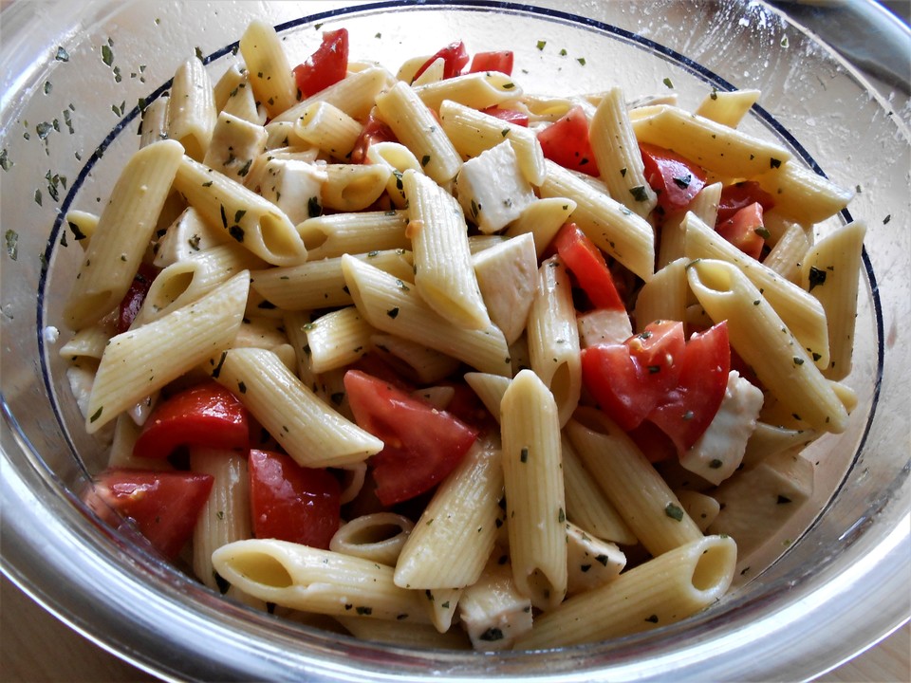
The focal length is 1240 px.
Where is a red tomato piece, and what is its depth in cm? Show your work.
Position in the image: (406, 437)
Edge pixels: (348, 371), (442, 479)
Apparent span = sqrt((442 - 348)^2 + (479 - 371)^2) = 143 px
Actual span ≈ 3.0 cm
Depth = focal length * actual span / apparent span = 1240 * 3.0 / 143 = 26.0 cm
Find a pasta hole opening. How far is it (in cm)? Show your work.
Position in the image: (263, 570)
Edge pixels: (233, 559), (293, 581)
Apparent span = sqrt((293 - 233)^2 + (581 - 559)^2) = 64 px
Actual span ≈ 1.3 cm
Depth = focal length * actual span / apparent span = 1240 * 1.3 / 64 = 25.2 cm
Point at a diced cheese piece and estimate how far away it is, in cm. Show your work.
Position in the image: (726, 433)
Edge pixels: (703, 478), (750, 383)
Apparent span = sqrt((750 - 703)^2 + (478 - 383)^2) = 106 px
Actual span ≈ 2.3 cm
Depth = focal length * actual span / apparent span = 1240 * 2.3 / 106 = 26.9 cm
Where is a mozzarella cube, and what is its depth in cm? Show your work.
Position in the image: (493, 189)
Edge pixels: (490, 232), (496, 145)
Apparent span = sqrt((496 - 490)^2 + (232 - 145)^2) = 87 px
Actual span ≈ 2.0 cm
Depth = focal length * actual span / apparent span = 1240 * 2.0 / 87 = 28.5 cm
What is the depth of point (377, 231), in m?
0.287
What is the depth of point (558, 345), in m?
0.270
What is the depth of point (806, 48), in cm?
34.7
